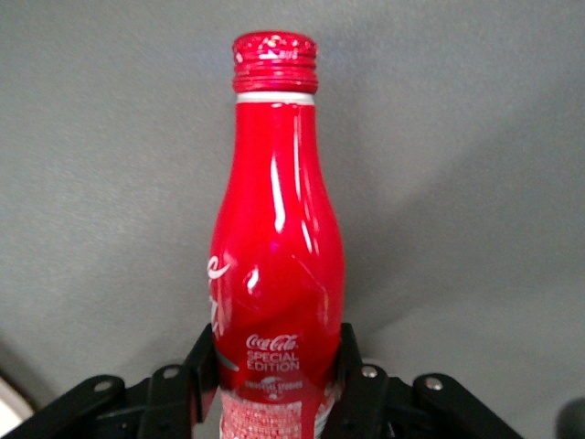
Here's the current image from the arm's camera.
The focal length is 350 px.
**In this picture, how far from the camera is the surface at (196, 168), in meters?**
0.154m.

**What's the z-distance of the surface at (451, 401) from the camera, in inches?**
3.6in.

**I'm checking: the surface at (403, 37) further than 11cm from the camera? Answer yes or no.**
Yes.

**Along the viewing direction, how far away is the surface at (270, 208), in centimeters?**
10.8cm.

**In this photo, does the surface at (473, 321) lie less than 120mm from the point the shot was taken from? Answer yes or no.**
No.

